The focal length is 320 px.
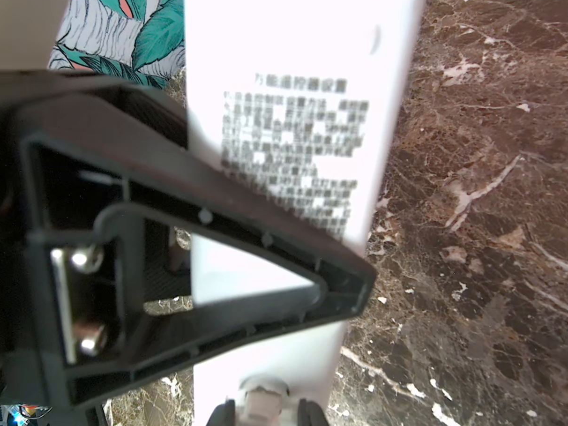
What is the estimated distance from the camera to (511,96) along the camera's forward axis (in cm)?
27.1

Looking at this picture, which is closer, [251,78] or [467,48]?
[251,78]

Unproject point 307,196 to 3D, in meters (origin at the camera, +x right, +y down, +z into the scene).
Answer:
(0.005, -0.003, 0.078)

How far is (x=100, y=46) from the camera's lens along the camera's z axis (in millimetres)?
506

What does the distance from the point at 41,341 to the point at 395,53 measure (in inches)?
3.93

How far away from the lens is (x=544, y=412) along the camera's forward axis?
0.591 feet

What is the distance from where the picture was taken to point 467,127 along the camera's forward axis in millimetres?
275

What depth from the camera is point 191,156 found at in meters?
0.07

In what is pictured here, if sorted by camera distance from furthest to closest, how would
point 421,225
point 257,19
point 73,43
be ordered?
1. point 73,43
2. point 421,225
3. point 257,19

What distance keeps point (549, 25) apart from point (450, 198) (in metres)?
0.16

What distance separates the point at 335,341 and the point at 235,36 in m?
0.08

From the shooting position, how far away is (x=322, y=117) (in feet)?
0.24

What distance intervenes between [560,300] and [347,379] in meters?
0.14

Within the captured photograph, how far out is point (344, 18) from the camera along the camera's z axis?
0.219 feet

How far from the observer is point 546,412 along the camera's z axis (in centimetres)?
18.0

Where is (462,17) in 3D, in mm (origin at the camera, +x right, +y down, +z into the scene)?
(167, -171, 325)

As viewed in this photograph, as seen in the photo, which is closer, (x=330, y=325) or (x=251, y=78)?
(x=251, y=78)

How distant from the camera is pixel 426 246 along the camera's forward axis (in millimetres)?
247

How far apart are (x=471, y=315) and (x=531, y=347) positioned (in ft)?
0.11

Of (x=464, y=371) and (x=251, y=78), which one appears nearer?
(x=251, y=78)

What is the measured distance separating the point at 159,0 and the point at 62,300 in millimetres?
598

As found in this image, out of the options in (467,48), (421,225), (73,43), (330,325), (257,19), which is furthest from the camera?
(73,43)

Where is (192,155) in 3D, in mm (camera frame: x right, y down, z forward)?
(-22, -12, 73)
